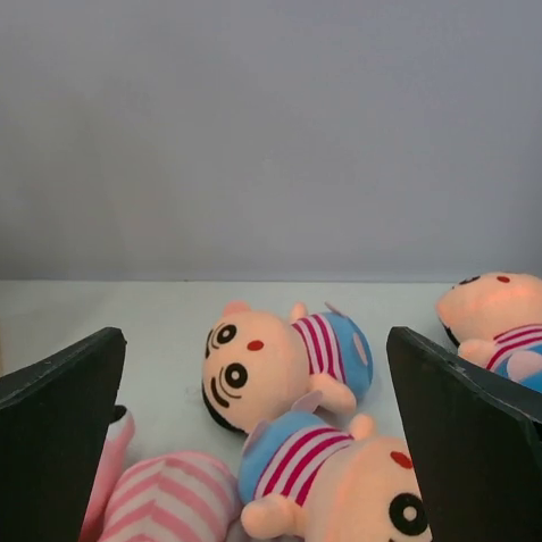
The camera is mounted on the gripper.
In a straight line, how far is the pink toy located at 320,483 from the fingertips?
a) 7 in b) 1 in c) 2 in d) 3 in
a
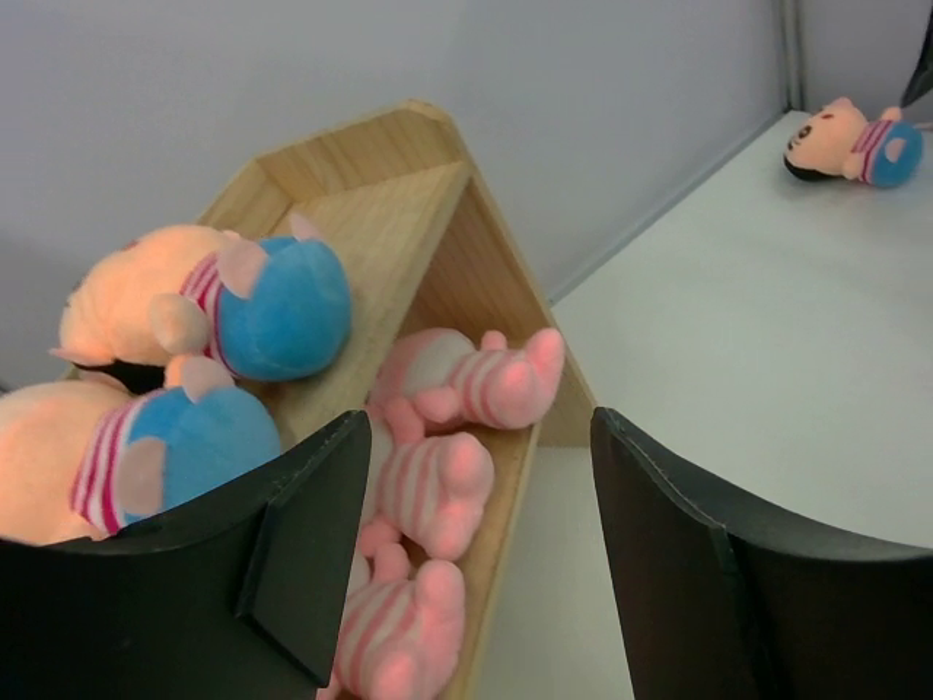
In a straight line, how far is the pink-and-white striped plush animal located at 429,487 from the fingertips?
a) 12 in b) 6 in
a
